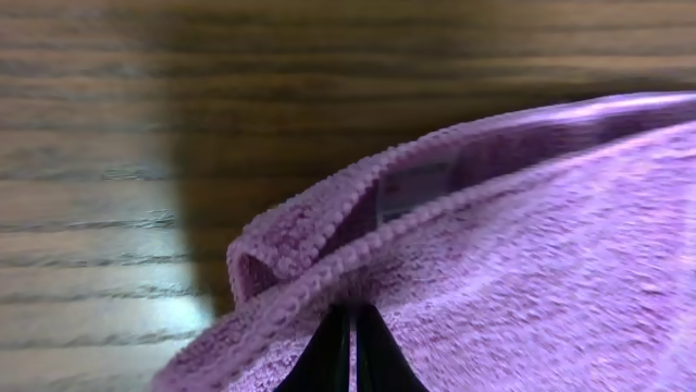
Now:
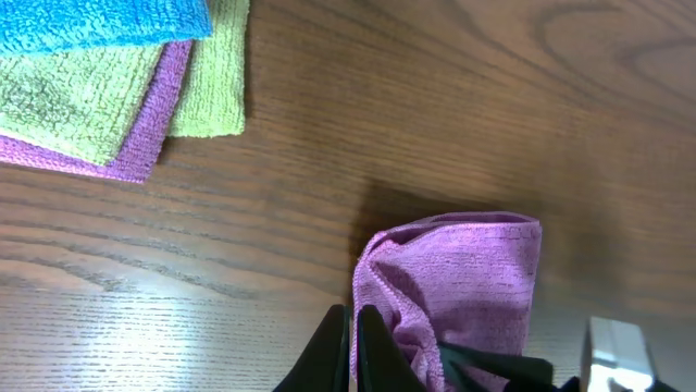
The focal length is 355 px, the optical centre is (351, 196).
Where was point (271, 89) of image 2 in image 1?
out of view
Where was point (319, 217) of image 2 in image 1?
[6, 226]
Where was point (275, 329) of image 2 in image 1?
out of view
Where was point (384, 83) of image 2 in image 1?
out of view
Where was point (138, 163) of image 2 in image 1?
out of view
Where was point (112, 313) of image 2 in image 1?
out of view
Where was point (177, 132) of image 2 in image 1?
out of view
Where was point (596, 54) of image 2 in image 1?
out of view
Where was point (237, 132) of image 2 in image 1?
out of view
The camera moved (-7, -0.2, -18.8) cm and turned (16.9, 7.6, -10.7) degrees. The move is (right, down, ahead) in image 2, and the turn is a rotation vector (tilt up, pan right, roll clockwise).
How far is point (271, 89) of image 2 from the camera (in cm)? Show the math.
In image 1: out of view, so can't triangulate
Depth ≈ 24.0 cm
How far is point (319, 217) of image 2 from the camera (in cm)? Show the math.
In image 1: (6, 226)
Lens distortion: small
With the camera's turn undone = (6, 226) rotated by (-16.9, -7.6, 10.7) degrees = (-131, 265)
Parallax in x = -131 − 319 = -450 px
Pixels from centre = -131 − 351 = -482 px
Depth = (focal length × move right − pixels from centre × move ahead) ÷ parallax = (355 × (-7) − (-482) × (-18.8)) ÷ (-450) = (-2485 − 9061.6) ÷ (-450) = -11546.6 ÷ (-450) = 25.7 cm
